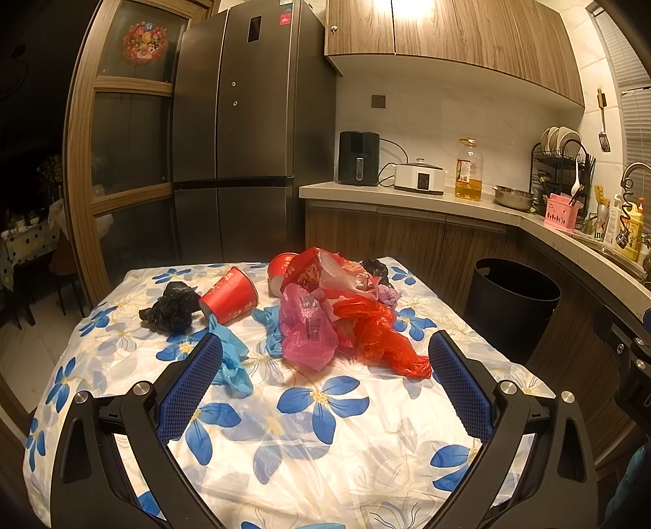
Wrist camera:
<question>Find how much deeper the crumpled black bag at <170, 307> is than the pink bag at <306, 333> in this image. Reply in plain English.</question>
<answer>The extra depth of the crumpled black bag at <170, 307> over the pink bag at <306, 333> is 46 mm.</answer>
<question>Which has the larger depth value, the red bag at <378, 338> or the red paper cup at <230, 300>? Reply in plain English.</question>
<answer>Ranking the red bag at <378, 338> and the red paper cup at <230, 300> by depth, the farther comes out as the red paper cup.</answer>
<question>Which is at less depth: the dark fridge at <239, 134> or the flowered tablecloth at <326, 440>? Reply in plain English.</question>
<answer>Measured from the camera, the closer of the dark fridge at <239, 134> and the flowered tablecloth at <326, 440> is the flowered tablecloth.</answer>
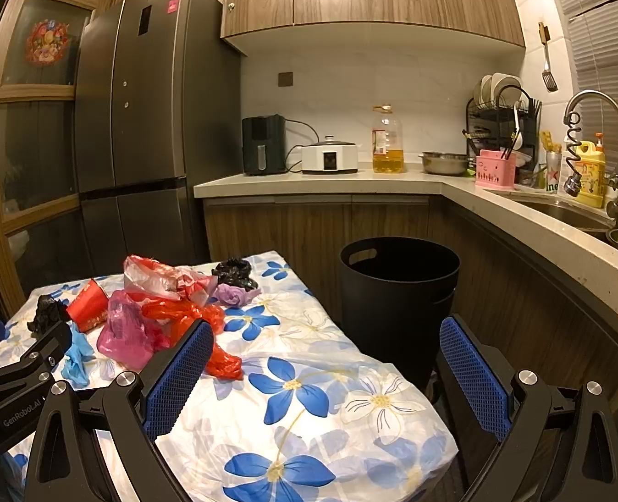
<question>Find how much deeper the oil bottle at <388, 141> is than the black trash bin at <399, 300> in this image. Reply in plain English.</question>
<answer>The extra depth of the oil bottle at <388, 141> over the black trash bin at <399, 300> is 822 mm.</answer>
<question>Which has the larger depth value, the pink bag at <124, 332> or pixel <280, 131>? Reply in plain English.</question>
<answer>Ranking the pink bag at <124, 332> and pixel <280, 131> by depth, the farther comes out as pixel <280, 131>.</answer>
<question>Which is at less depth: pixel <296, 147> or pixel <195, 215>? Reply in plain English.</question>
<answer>Measured from the camera, the closer of pixel <296, 147> and pixel <195, 215> is pixel <195, 215>.</answer>
